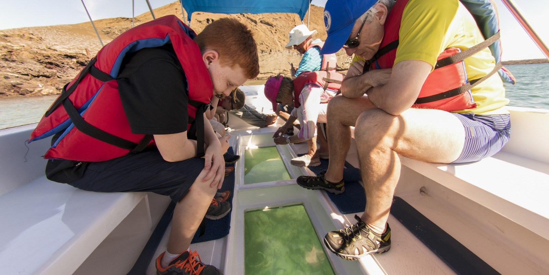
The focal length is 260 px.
Tell me how wide the boy's red life jacket seen at [104, 104] is. I need it in m. -> 0.403m
Who's farther from the camera here, the black t-shirt seen at [142, 101] or the navy blue shorts seen at [142, 175]? -> The navy blue shorts
what length is the black sneaker seen at [357, 241]
I need it in m. -> 0.229m
